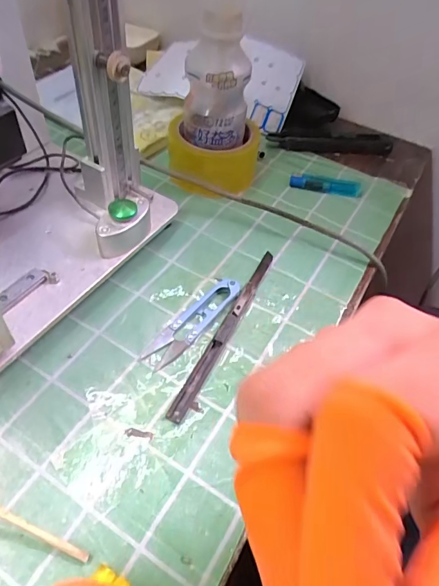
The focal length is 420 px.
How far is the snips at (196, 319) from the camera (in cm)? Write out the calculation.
Endpoints: (155, 365), (240, 284)
Actual span ~ 9.4 cm
Apparent span = sqrt((240 - 155)**2 + (365 - 284)**2) = 117 px
Depth = focal length * actual span / apparent span = 420 * 9.4 / 117 = 33.7 cm
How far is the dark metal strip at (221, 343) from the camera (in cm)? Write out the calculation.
Endpoints: (272, 254), (169, 421)
Actual span ~ 15.7 cm
Apparent span = sqrt((272 - 169)**2 + (421 - 254)**2) = 196 px
Depth = focal length * actual span / apparent span = 420 * 15.7 / 196 = 33.6 cm
